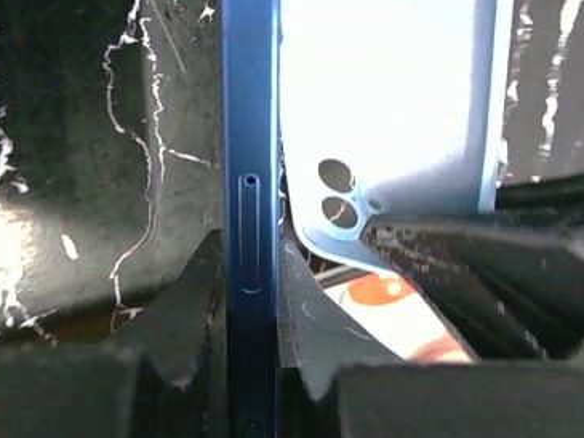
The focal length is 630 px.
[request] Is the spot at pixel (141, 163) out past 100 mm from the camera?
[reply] Yes.
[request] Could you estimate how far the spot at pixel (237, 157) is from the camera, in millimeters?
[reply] Roughly 87 mm.
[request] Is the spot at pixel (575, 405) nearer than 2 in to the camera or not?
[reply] Yes.
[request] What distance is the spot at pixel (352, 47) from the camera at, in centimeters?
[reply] That's 20.0 cm.
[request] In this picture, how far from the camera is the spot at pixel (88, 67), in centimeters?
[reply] I'd estimate 17.8 cm.
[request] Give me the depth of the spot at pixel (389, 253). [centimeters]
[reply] 22.9 cm from the camera.
